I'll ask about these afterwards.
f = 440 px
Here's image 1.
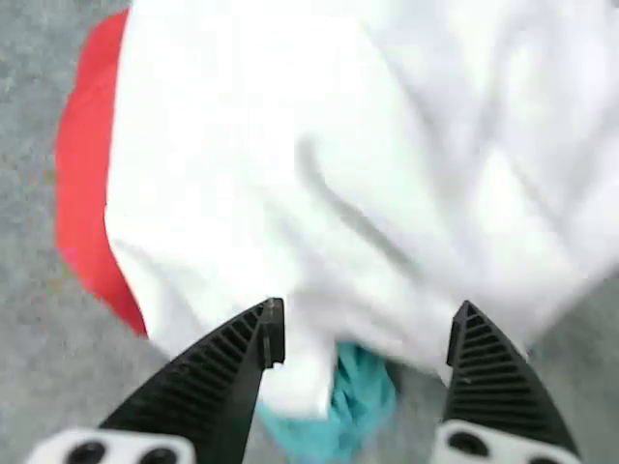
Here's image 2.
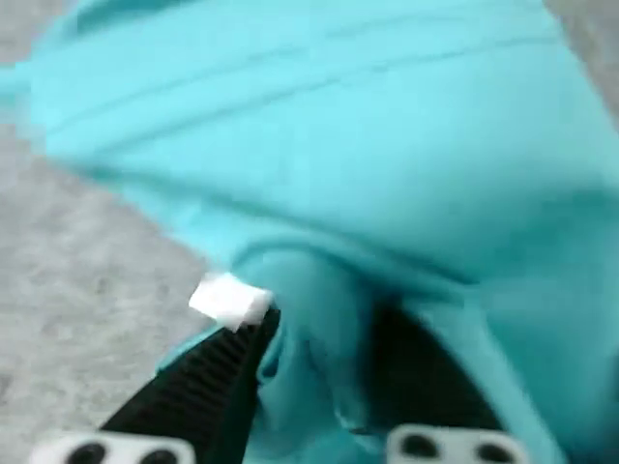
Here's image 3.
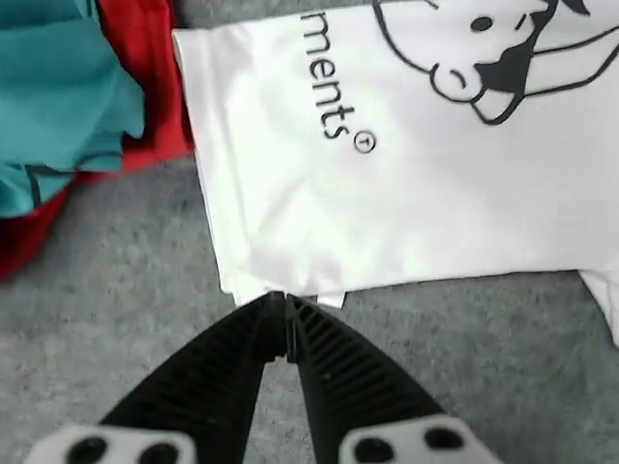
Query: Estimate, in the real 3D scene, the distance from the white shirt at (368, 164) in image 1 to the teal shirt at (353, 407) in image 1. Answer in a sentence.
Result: The distance of the white shirt at (368, 164) in image 1 from the teal shirt at (353, 407) in image 1 is about 3.8 in.
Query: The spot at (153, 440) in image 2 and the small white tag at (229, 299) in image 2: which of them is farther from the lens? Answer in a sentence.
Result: Of the spot at (153, 440) in image 2 and the small white tag at (229, 299) in image 2, the more distant from the viewpoint is the small white tag at (229, 299) in image 2.
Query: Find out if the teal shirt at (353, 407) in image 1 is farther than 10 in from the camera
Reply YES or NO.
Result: NO
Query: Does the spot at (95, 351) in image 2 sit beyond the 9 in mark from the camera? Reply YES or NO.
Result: NO
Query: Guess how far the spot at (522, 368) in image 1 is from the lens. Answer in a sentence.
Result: The spot at (522, 368) in image 1 has a depth from the camera of 3.7 in.
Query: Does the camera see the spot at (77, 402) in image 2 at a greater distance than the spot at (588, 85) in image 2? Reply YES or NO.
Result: YES
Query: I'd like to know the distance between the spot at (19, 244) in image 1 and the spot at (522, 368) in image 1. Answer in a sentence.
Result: Taking depth into account, the spot at (19, 244) in image 1 and the spot at (522, 368) in image 1 are 8.2 in apart.
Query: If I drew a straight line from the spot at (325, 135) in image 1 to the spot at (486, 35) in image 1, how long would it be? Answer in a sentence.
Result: distance from the spot at (325, 135) in image 1 to the spot at (486, 35) in image 1 is roughly 3.1 in
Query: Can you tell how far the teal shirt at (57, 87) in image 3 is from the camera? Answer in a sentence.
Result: The depth of the teal shirt at (57, 87) in image 3 is 6.3 in.
